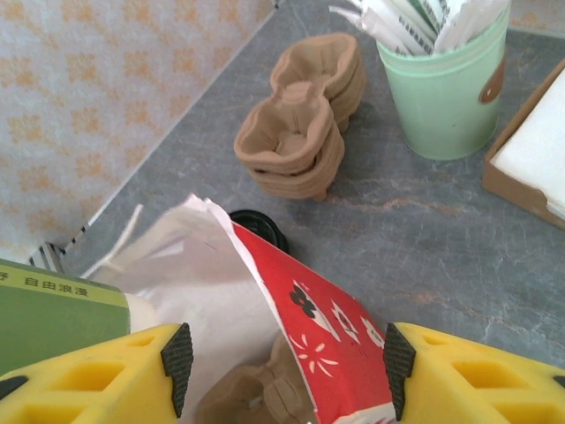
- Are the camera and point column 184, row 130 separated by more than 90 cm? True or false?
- false
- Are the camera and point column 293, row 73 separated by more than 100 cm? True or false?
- false
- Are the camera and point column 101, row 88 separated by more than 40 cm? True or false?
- true
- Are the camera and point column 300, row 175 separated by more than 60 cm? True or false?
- false
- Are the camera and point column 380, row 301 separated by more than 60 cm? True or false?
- false
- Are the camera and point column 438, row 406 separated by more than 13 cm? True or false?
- false
